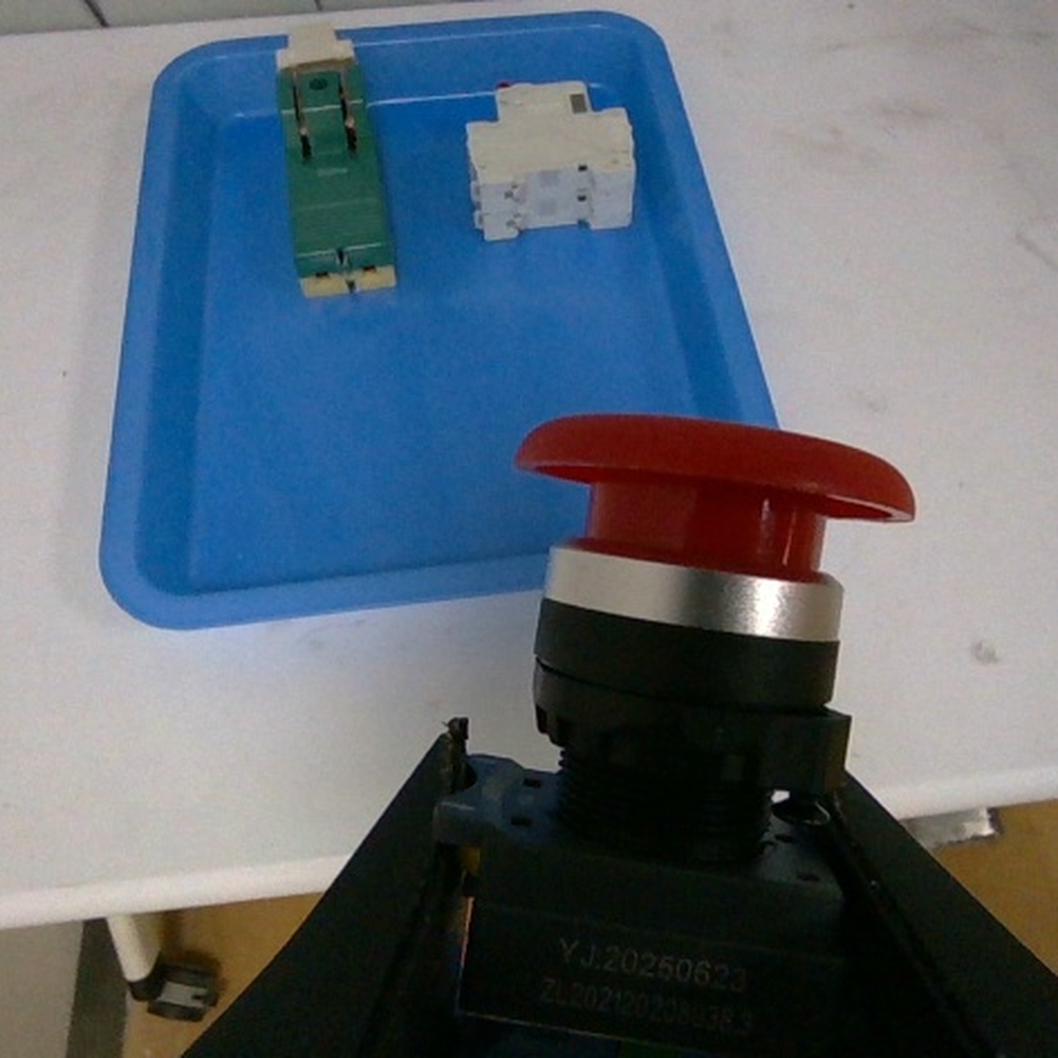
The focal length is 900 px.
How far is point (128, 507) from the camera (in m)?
0.337
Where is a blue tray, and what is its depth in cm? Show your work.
Position in the image: (312, 449)
Opposite edges: (123, 344), (731, 274)
Size in pixels = √((731 − 123)² + (344 − 274)²) = 612 px
Physical size ≈ 25.9 cm
Distance from the camera = focal length × physical size / size in pixels = 900 × 25.9 / 612 = 38.1 cm
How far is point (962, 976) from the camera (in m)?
0.066
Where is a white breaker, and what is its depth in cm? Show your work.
Position in the image: (552, 166)
Opposite edges: (471, 164), (632, 150)
Size in pixels = √((632 − 471)² + (164 − 150)²) = 162 px
Physical size ≈ 7.4 cm
Distance from the camera = focal length × physical size / size in pixels = 900 × 7.4 / 162 = 41.1 cm
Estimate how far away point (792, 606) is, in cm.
7.8
